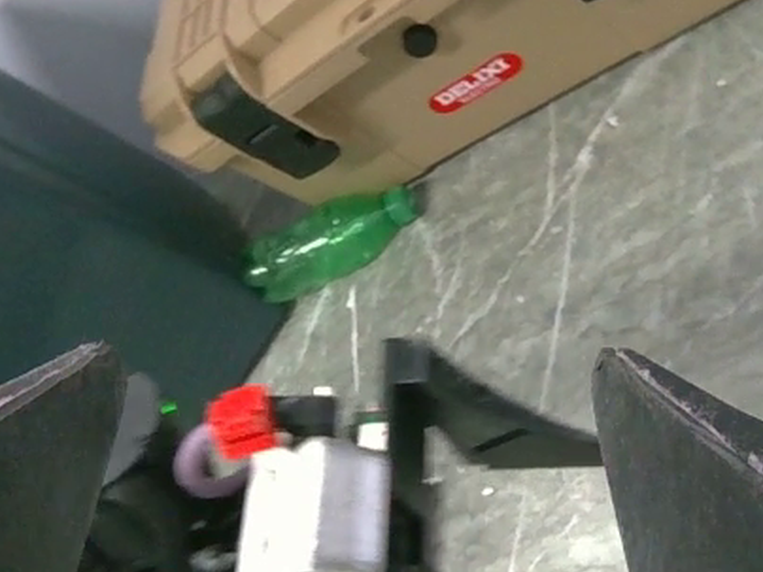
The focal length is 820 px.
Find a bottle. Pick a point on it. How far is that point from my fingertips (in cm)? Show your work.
Where the fingertips would meet: pixel (357, 362), depth ≈ 14.9 cm
Bottle: pixel (342, 235), depth ≈ 67.9 cm
Ahead = object depth - fingertip depth = 67.9 - 14.9 = 53.0 cm
Right of the fingertips ≈ -3.2 cm
Down from the fingertips ≈ -3.8 cm
Total distance = √(ahead² + right² + down²) = √(53.0² + (-3.2)² + (-3.8)²) = 53.2 cm
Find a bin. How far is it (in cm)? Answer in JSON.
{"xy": [4, 242], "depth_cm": 57.8}
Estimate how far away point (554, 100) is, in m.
0.62
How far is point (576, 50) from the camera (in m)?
0.56
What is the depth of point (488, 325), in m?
0.58
